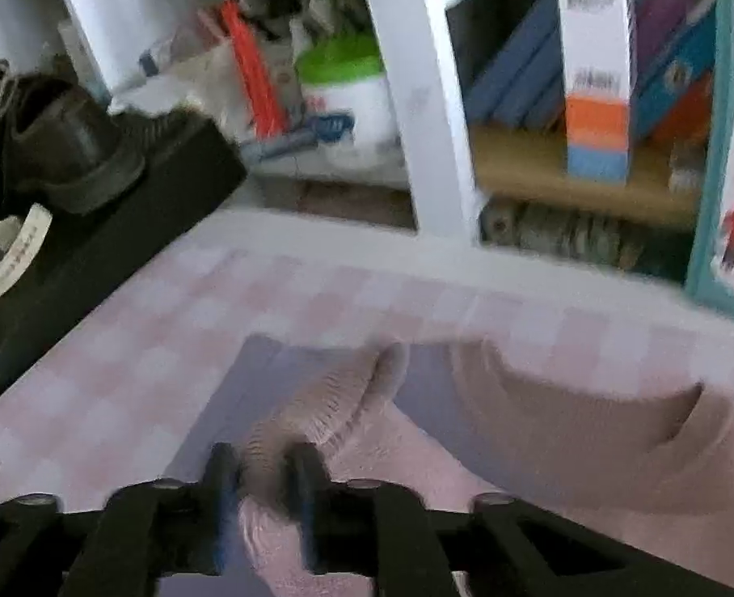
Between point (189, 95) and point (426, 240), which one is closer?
point (426, 240)

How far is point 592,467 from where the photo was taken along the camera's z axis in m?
0.243

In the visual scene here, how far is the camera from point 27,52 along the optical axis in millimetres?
838

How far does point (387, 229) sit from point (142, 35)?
0.407 m

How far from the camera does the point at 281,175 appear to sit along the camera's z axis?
21.37 inches

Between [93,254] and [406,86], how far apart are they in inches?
10.22

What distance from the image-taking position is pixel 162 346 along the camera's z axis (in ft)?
1.239

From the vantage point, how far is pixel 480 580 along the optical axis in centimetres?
7.7

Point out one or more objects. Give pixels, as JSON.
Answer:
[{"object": "ribbed cuff", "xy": [323, 412]}]

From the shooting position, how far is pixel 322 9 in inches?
20.29

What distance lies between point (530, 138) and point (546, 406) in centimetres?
21.4

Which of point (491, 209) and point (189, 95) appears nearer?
point (491, 209)

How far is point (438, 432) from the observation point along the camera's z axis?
0.908ft

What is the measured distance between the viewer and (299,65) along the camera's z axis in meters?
0.475

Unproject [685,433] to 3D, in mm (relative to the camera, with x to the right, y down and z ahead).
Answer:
(145, 57, 239)

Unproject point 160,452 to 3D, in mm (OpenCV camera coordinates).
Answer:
(-110, 84, 307)

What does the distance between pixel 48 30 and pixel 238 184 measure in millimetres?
633

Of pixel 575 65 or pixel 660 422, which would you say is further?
pixel 575 65
